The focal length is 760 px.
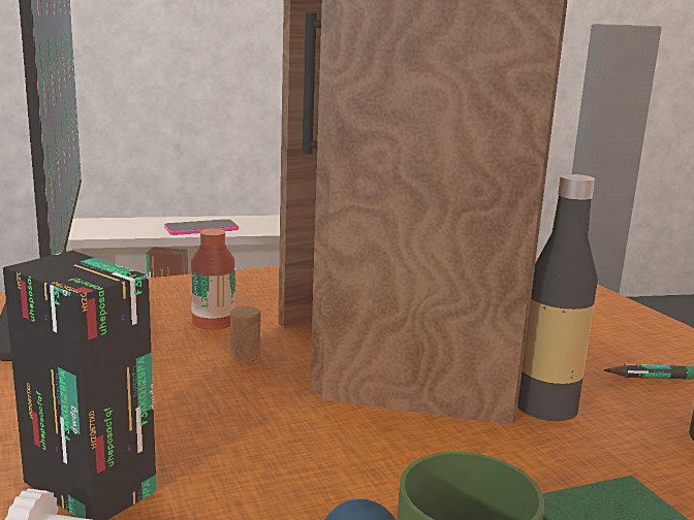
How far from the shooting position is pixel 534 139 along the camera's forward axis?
0.648 metres

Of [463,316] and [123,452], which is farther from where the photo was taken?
[463,316]

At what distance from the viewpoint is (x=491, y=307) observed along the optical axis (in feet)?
2.289

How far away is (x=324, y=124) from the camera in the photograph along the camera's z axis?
0.685 m

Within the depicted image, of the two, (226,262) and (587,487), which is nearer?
(587,487)

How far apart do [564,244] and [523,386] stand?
0.148 meters

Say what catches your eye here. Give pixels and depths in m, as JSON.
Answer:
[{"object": "bottle", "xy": [561, 309], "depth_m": 0.705}, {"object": "cylinder", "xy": [245, 333], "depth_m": 0.820}, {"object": "box", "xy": [83, 381], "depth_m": 0.515}, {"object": "marker", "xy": [654, 371], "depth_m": 0.833}]

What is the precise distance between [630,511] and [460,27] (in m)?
0.394

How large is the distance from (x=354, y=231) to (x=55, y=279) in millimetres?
277

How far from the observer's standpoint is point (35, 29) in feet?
1.979

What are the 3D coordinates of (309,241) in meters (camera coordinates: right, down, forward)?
(-0.045, -0.022, 0.907)

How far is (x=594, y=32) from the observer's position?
241.6cm

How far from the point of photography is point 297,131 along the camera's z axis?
2.811 ft

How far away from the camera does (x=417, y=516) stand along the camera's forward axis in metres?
0.430

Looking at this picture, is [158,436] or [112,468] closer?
[112,468]

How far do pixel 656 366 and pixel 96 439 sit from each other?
593 mm

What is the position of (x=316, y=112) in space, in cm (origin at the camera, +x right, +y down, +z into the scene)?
(-3.5, -16.7, 86.4)

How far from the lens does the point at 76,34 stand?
2.713 metres
